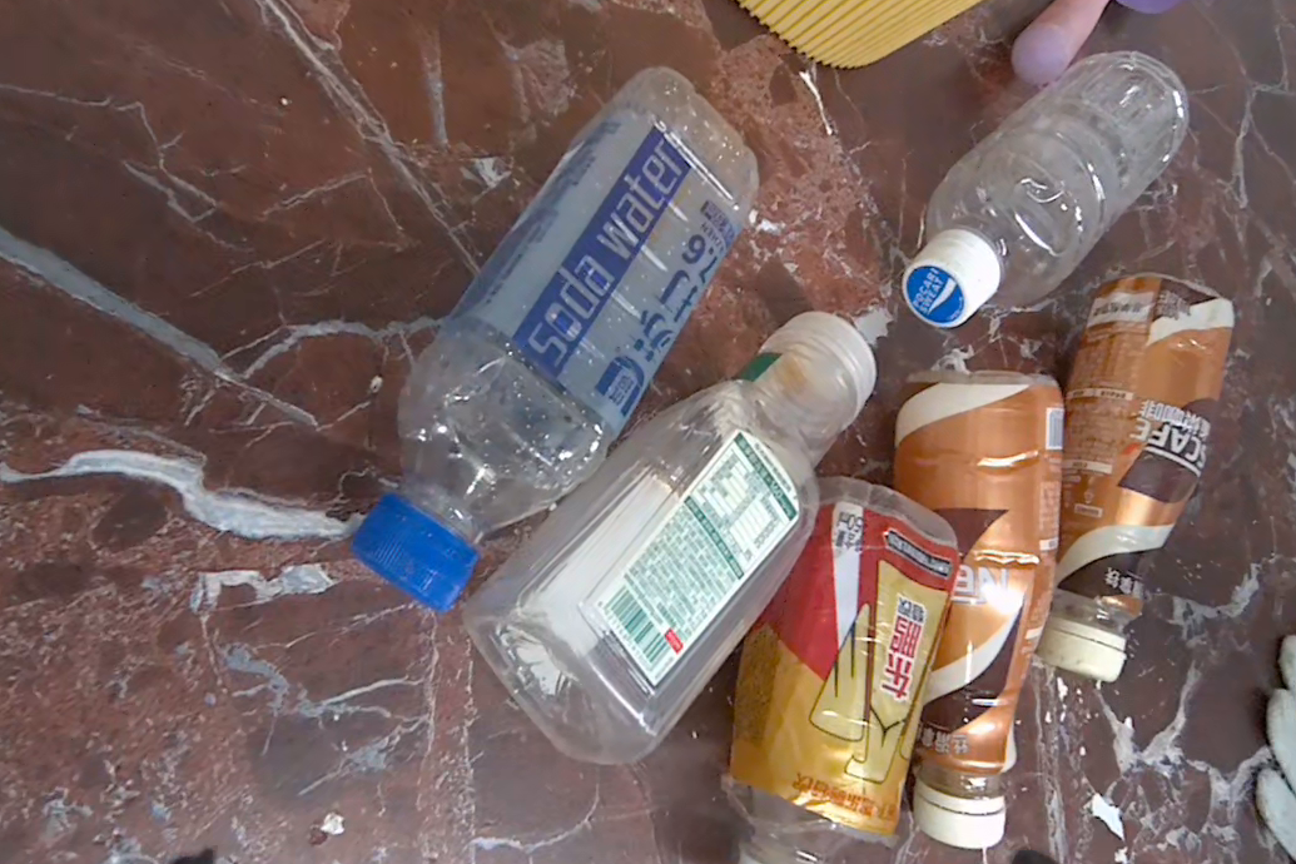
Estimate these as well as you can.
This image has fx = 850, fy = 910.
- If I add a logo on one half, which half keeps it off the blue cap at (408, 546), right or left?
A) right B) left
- A
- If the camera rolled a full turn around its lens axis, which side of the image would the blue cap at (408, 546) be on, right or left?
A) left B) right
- A
